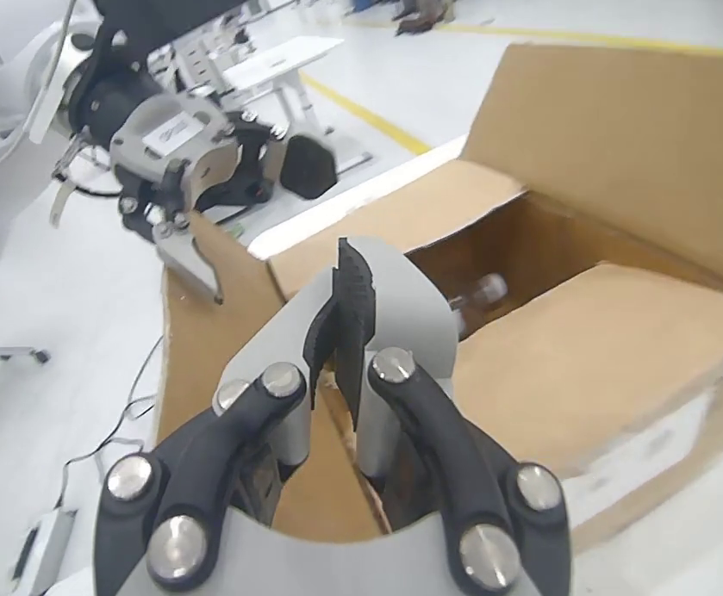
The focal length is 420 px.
Judging by eye, the point at (x=80, y=205) is 357 centimetres from the camera.
Judging by eye, the point at (x=291, y=140) is 26 centimetres from the camera.
Judging by eye, the point at (x=535, y=239) is 36 centimetres from the camera.
Judging by eye, the point at (x=682, y=332) is 22 centimetres from the camera.
Judging by eye, the point at (x=66, y=94) is 22 centimetres from the camera.
